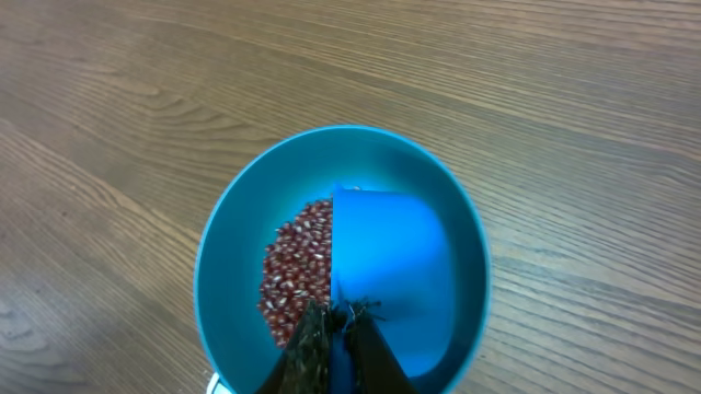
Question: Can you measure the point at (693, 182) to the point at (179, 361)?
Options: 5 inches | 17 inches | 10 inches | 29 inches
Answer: 17 inches

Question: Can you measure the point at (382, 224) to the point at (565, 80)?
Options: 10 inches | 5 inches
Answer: 10 inches

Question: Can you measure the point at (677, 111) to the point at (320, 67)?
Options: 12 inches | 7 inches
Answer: 12 inches

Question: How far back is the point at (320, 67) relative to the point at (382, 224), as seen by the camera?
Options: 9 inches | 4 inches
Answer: 9 inches

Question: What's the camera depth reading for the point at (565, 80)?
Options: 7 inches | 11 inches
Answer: 11 inches

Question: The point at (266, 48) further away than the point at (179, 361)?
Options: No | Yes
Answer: Yes

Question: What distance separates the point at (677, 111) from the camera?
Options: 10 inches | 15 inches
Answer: 10 inches

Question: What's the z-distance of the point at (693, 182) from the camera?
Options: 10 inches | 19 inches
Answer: 10 inches

